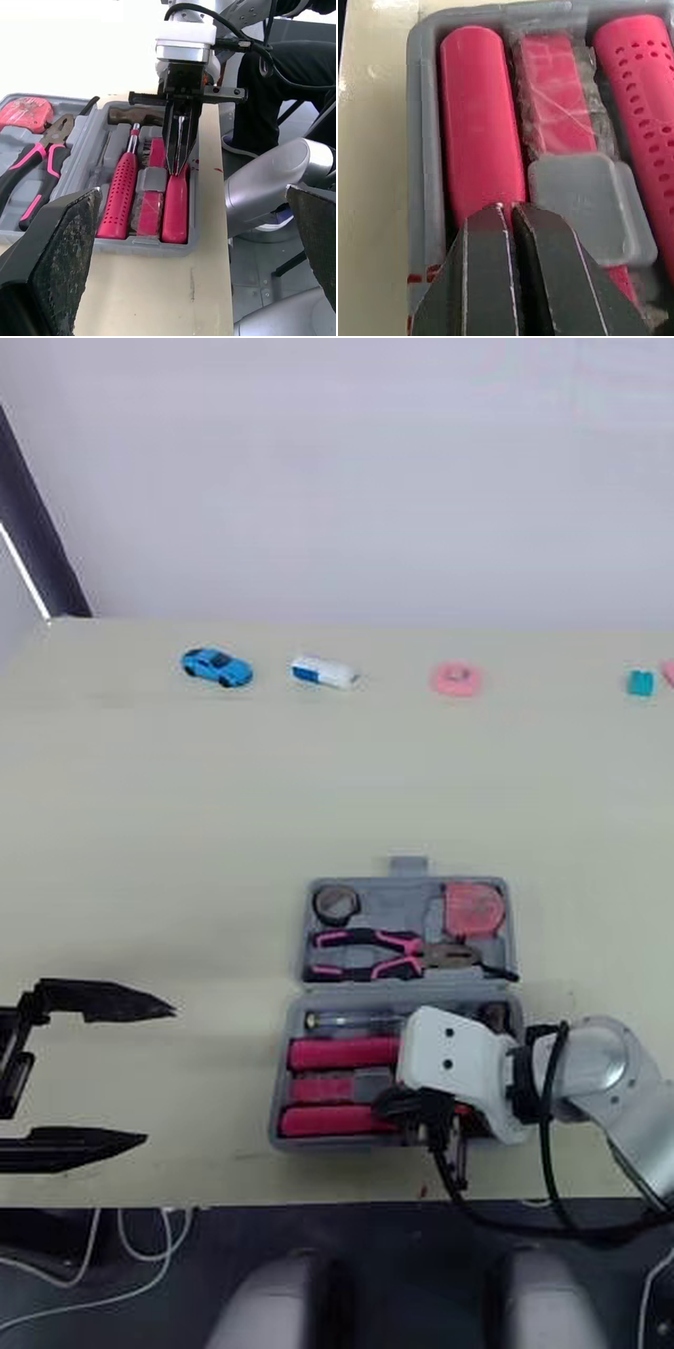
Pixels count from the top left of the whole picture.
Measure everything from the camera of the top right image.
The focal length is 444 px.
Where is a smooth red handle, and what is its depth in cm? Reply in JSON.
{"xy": [481, 112], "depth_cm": 11.3}
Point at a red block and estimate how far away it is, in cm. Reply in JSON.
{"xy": [555, 107], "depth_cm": 11.7}
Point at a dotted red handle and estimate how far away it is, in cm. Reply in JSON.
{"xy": [668, 180], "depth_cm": 10.8}
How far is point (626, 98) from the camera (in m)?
0.122
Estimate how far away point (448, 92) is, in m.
0.121
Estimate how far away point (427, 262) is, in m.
0.099
